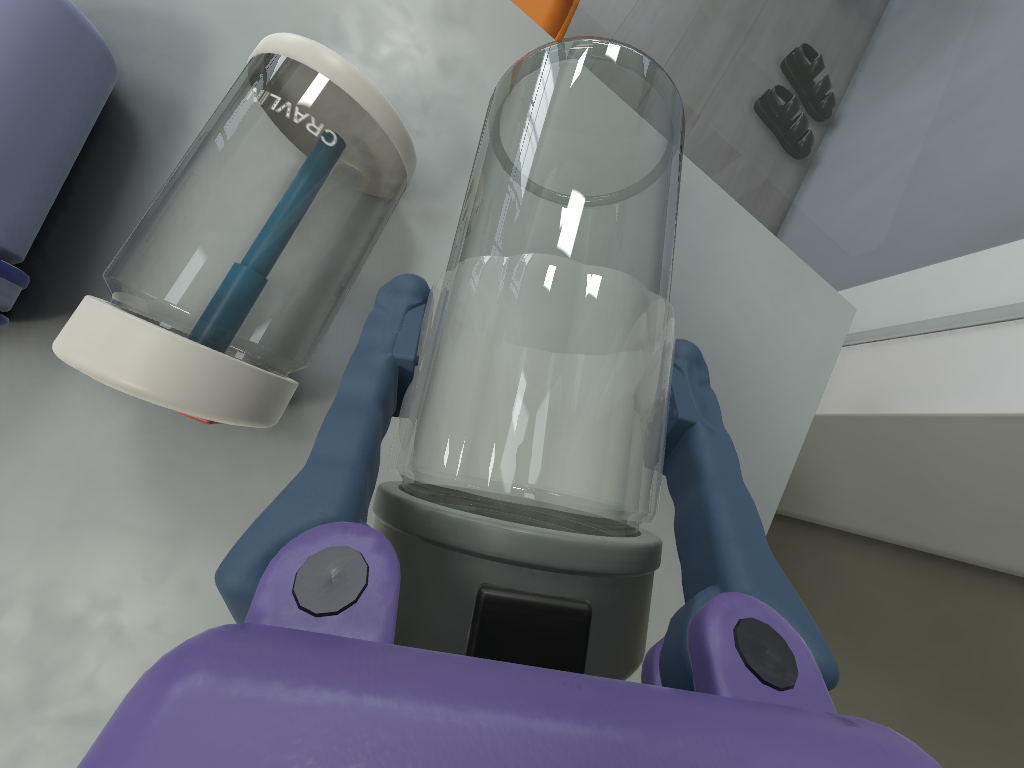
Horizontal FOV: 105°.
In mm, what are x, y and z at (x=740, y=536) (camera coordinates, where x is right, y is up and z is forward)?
(46, -30, 78)

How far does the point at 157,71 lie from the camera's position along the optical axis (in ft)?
0.656

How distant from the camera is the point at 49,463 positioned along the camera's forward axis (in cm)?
17.6

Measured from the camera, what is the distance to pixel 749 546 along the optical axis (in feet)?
0.250

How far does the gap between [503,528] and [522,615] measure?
15mm

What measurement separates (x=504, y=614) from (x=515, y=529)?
0.047 ft

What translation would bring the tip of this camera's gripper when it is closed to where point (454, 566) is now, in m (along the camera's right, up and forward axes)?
(-0.021, -0.048, -0.060)

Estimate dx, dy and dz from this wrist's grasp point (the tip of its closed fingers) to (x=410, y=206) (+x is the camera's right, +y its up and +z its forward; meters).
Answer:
(-0.070, 0.092, 0.095)

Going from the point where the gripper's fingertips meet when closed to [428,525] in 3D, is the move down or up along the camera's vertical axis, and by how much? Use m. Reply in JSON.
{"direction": "down", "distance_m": 0.041}

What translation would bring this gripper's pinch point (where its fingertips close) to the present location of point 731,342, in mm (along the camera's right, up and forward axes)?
(152, 17, 153)

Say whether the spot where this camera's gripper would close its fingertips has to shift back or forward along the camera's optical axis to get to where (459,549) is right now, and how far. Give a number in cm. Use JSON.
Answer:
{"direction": "back", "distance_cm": 6.0}

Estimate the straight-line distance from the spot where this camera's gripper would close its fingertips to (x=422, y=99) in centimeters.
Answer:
20.1

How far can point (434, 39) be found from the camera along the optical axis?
24.2 centimetres

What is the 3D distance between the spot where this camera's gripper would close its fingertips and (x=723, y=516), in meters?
0.075

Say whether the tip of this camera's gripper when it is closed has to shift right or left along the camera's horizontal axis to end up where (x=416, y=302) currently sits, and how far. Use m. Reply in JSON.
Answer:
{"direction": "left", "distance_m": 0.038}

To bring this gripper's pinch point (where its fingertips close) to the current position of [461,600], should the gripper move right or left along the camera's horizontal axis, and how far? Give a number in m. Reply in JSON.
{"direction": "left", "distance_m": 0.019}

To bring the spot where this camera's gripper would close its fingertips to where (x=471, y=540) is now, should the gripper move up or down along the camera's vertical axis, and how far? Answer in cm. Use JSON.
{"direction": "down", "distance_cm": 4.3}

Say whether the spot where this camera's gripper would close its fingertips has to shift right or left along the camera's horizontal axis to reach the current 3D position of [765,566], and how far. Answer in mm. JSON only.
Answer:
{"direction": "right", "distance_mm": 38}

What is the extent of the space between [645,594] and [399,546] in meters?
0.055

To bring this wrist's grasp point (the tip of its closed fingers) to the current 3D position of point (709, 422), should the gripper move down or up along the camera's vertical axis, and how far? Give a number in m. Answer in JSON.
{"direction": "down", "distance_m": 0.024}
